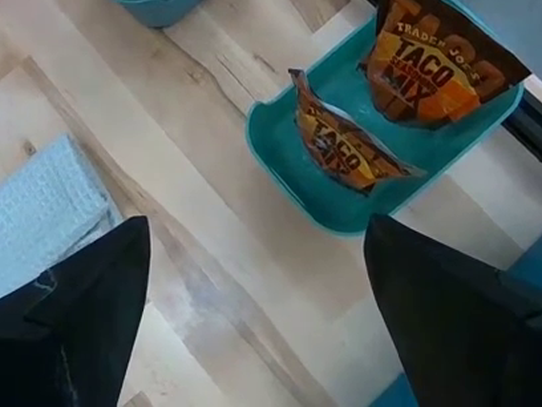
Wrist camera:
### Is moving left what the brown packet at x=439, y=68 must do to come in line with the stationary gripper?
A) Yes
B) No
A) Yes

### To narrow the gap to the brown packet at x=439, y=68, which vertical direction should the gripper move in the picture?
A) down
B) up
B) up

